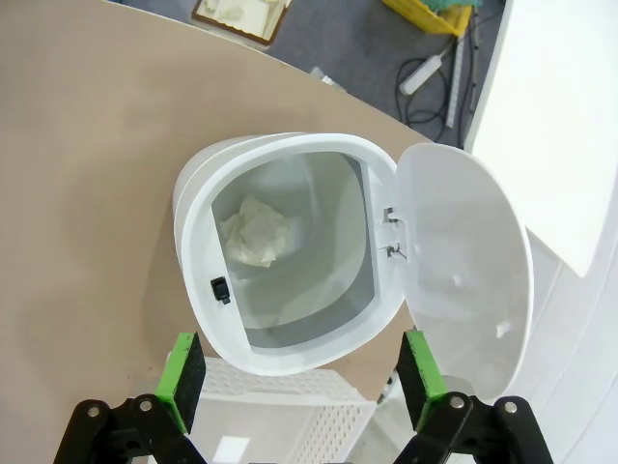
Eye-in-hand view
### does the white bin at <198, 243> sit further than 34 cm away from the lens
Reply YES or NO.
NO

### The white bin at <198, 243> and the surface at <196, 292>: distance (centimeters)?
about 2.3 cm

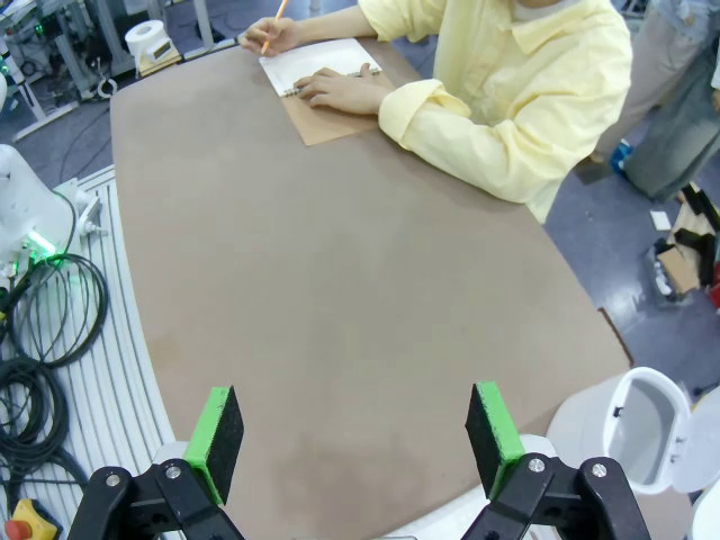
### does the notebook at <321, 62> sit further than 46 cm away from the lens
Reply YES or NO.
YES

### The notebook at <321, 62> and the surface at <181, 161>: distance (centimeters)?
about 34.1 cm

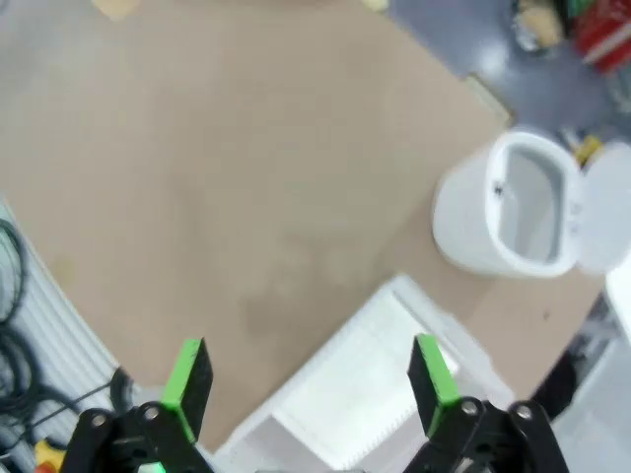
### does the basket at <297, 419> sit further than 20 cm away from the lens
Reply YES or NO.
YES

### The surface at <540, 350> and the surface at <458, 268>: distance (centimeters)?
about 18.9 cm

